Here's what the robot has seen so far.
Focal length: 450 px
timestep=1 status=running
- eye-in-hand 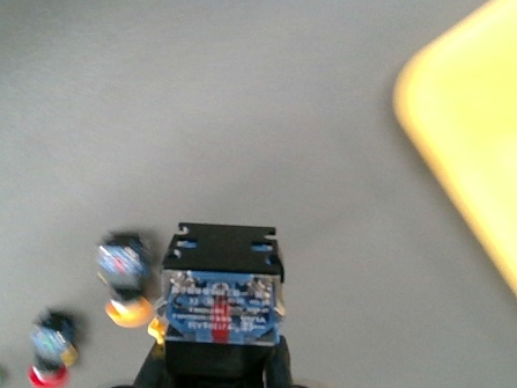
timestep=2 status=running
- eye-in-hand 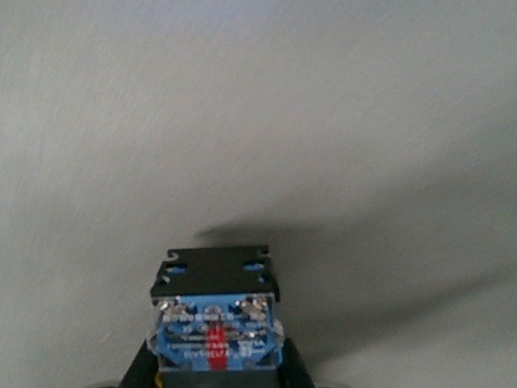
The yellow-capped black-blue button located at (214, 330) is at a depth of 131 millimetres.
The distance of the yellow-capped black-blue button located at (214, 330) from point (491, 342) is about 103 millimetres.
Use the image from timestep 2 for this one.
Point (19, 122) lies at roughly 144 millimetres from the camera.
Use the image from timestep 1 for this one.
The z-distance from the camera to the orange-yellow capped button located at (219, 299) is 127 millimetres.
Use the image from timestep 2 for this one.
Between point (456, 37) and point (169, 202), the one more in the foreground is point (456, 37).
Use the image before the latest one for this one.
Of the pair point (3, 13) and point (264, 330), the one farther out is point (3, 13).
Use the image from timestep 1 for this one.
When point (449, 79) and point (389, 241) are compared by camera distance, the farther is point (389, 241).
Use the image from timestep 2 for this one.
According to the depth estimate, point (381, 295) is 158 millimetres from the camera.
